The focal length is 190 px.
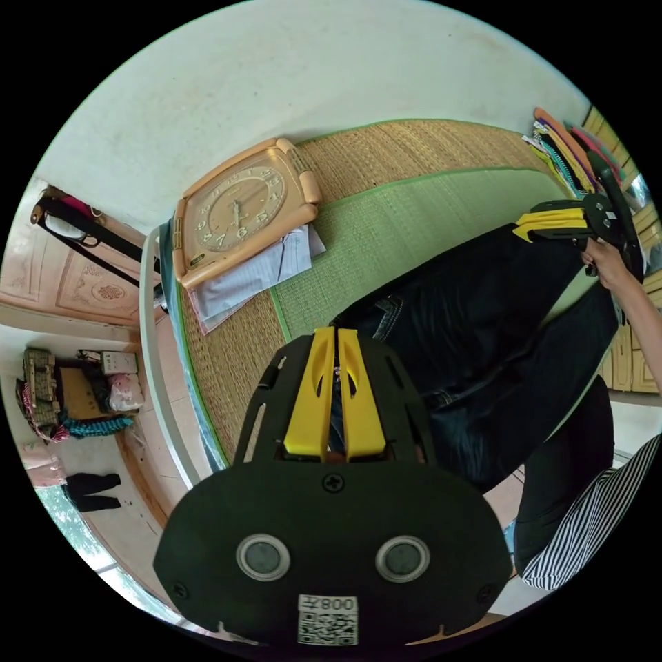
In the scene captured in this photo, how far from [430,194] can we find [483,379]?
420 millimetres

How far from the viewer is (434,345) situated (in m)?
0.317

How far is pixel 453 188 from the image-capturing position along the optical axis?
0.341 m

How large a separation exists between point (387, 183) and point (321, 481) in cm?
52.8

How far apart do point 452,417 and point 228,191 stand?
73.5cm

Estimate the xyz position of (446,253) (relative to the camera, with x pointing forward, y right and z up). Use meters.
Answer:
(0.331, 0.227, 0.168)

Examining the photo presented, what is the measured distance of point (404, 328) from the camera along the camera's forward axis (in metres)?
0.331

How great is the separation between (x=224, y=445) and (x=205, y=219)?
564 mm

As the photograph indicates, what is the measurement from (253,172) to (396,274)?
0.459 m

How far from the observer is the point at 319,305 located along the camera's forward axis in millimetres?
367

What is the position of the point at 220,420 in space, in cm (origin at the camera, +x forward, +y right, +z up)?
(37.7, -26.2, -19.2)

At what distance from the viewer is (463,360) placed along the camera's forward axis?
0.303 meters

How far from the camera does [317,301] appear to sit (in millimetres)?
368

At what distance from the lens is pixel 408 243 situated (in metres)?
0.350

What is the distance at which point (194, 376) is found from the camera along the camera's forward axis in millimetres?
389

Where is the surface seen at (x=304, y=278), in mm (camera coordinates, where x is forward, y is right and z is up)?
(374, -59, 117)

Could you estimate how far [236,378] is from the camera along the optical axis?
38.0cm

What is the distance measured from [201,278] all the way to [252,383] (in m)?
0.250
